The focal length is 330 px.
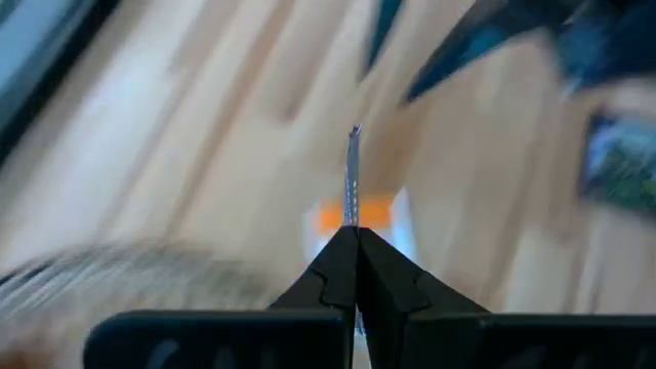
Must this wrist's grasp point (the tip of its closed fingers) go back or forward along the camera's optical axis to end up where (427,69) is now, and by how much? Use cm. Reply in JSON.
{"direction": "forward", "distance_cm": 6.3}

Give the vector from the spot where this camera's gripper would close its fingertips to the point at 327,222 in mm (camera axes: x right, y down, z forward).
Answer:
(-12, 5, 118)

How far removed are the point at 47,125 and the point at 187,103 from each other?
10.5 cm

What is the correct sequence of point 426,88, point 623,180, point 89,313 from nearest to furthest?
point 426,88 → point 89,313 → point 623,180

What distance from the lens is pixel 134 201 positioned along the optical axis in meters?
0.23

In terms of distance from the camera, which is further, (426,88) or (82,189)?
(82,189)

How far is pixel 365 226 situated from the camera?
228 mm

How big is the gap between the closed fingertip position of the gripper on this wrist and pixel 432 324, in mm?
59

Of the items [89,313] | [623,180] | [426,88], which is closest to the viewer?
[426,88]

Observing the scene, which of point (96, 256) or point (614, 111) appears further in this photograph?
point (614, 111)

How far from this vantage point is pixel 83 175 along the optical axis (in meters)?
0.24

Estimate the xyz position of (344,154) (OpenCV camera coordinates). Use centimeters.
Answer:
(1.1, -2.4, 24.2)

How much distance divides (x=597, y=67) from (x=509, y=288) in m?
0.19

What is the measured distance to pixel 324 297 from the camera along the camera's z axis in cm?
6.2

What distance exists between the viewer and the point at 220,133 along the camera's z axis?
247mm

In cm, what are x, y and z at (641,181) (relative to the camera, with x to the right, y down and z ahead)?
(22.1, -0.4, 23.4)

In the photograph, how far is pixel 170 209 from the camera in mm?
231

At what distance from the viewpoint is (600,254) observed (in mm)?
223

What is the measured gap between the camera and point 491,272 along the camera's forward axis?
0.722ft

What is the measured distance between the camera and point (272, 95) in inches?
10.05

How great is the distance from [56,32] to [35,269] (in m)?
0.18

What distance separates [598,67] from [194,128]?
1.039 feet

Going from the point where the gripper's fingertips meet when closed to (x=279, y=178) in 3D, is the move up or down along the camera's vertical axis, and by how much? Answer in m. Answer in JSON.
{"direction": "up", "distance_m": 0.025}

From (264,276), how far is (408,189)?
0.378 feet

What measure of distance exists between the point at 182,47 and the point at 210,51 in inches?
0.91

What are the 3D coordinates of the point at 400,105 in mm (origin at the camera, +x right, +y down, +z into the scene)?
(53, -63, 253)
